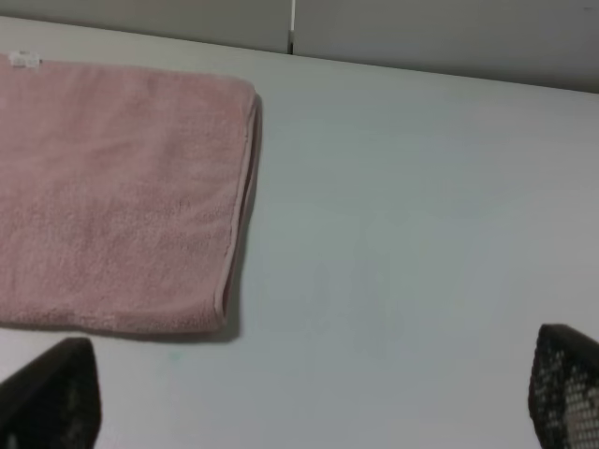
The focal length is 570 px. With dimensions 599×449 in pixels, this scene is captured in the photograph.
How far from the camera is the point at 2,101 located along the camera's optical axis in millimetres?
543

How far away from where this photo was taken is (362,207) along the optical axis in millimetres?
527

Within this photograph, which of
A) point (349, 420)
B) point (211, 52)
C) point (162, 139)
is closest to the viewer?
point (349, 420)

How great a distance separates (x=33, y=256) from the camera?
429 millimetres

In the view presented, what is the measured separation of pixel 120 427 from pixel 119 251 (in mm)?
129

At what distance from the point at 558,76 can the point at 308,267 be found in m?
0.41

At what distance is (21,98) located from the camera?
547 millimetres

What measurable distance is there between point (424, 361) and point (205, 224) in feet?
0.65

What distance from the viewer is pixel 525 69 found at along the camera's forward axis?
664 millimetres

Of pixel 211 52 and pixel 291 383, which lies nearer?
pixel 291 383

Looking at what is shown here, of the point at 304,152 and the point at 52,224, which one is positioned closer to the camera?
the point at 52,224

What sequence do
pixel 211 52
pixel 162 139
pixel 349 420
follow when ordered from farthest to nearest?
pixel 211 52 → pixel 162 139 → pixel 349 420

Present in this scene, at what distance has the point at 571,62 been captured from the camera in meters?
0.65

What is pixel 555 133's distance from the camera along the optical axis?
2.013 ft

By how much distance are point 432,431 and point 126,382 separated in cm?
21.1

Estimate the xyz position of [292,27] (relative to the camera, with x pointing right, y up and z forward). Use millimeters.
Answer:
(-11, 222, 637)

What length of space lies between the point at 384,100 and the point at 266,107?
0.13 metres

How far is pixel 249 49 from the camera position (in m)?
0.66

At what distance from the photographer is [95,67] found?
1.921 ft

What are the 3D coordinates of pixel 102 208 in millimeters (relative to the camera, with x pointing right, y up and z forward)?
(-160, 15, 459)

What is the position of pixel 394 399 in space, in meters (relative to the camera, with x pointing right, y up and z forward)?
(0.065, -0.121, 0.402)

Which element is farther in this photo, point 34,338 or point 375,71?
point 375,71

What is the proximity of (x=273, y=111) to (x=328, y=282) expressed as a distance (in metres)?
0.21
